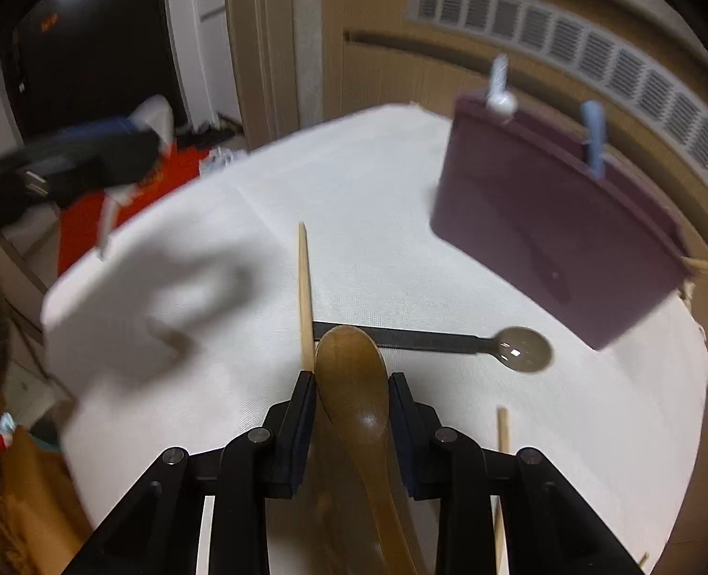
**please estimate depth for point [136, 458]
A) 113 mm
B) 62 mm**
A

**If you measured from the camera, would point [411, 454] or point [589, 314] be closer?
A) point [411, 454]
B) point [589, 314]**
A

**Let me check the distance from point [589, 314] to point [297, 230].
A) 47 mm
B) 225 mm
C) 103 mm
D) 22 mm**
B

